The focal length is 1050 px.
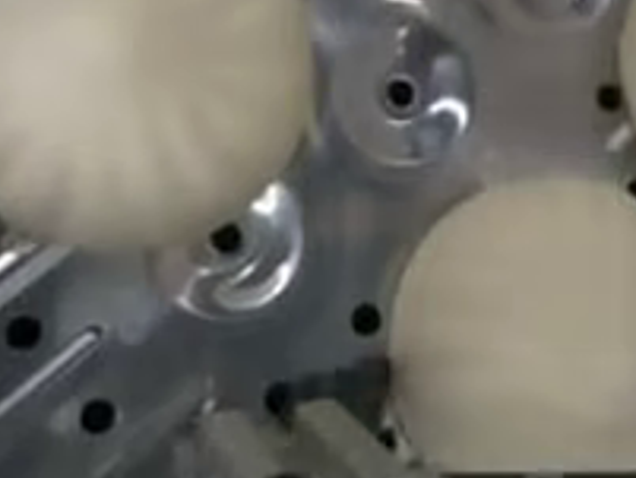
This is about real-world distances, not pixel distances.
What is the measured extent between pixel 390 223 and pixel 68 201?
0.243ft

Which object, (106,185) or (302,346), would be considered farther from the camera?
(302,346)

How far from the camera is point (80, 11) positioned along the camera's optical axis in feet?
0.613

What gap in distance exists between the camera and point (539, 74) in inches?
9.56

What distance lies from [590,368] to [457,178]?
2.10 inches

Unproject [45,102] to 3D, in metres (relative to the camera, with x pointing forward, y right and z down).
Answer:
(0.189, -0.045, -0.024)

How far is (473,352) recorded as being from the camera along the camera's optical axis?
23.1cm

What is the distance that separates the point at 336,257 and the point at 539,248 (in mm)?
45

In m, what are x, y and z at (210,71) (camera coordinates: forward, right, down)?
(0.189, -0.018, -0.030)

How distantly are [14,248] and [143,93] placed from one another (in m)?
0.061

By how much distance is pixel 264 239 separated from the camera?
0.238 meters

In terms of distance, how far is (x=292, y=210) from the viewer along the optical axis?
239mm

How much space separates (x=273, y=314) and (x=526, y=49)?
0.084m

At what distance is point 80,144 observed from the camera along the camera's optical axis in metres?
0.190

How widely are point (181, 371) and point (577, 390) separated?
0.084 m

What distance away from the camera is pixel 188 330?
236 millimetres

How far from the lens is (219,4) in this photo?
19.2cm

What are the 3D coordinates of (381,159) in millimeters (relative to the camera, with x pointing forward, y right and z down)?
(241, 15, -18)

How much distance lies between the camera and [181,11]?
7.42 inches
